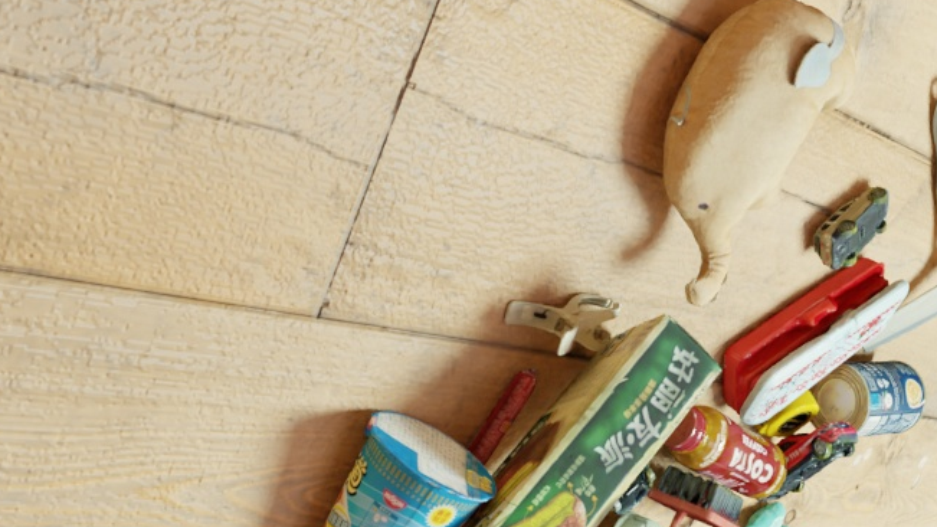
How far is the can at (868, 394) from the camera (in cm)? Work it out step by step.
Endpoints: (813, 394), (925, 394)
Real span ≈ 11.1 cm
Span in pixels = 925 - 813 = 112 px
Focal length ≈ 1320 px
Distance = focal length * real span / span in pixels = 1320 * 11.1 / 112 = 130.8 cm
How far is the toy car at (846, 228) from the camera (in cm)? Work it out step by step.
Endpoints: (886, 189), (820, 259)
Real span ≈ 8.4 cm
Span in pixels = sqrt((886 - 820)^2 + (259 - 189)^2) = 96 px
Distance = focal length * real span / span in pixels = 1320 * 8.4 / 96 = 115.5 cm
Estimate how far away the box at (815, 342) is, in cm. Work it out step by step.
Endpoints: (731, 407), (903, 280)
Real span ≈ 19.5 cm
Span in pixels = sqrt((903 - 731)^2 + (407 - 280)^2) = 214 px
Distance = focal length * real span / span in pixels = 1320 * 19.5 / 214 = 120.3 cm
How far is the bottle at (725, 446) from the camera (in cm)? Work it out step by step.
Endpoints: (679, 424), (778, 488)
Real span ≈ 10.6 cm
Span in pixels = sqrt((778 - 679)^2 + (488 - 424)^2) = 118 px
Distance = focal length * real span / span in pixels = 1320 * 10.6 / 118 = 118.6 cm
